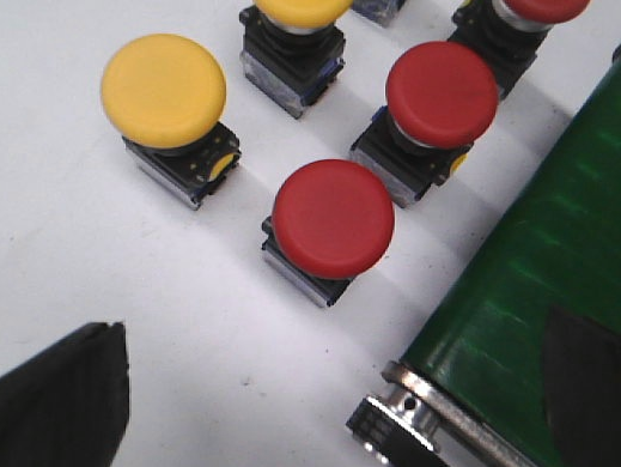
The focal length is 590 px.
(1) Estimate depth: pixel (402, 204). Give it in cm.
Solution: 25.7
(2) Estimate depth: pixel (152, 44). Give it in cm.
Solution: 18.8
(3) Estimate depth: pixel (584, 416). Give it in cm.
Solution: 8.9
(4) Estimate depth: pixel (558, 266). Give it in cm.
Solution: 18.8
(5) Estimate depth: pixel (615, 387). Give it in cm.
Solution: 8.2
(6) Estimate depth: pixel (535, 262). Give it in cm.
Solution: 18.8
